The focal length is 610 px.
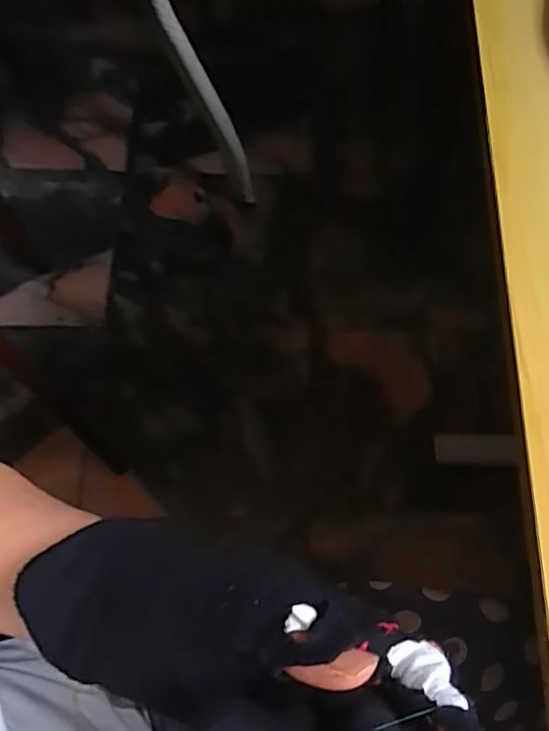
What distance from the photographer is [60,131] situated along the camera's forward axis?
1.643 m

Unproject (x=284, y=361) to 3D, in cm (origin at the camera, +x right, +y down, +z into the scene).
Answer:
(3.3, 1.2, 124.2)

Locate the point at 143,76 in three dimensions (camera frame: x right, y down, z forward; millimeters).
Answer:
(-249, -589, 1707)

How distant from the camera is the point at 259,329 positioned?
1.297 meters

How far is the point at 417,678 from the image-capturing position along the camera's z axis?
0.190 metres

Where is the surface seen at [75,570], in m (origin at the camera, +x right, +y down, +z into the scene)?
(-0.076, 0.083, 0.247)

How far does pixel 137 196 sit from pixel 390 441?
0.786 meters

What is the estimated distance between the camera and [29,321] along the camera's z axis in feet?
4.578

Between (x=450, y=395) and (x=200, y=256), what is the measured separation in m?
0.611

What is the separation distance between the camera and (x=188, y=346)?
1.300 m

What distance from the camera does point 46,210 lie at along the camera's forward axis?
60.39 inches

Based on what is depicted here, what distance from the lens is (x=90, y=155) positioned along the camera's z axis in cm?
165.5

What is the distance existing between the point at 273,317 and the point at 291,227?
0.213 meters

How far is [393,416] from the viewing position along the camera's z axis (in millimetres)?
1137

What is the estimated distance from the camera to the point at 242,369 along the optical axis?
4.093 feet
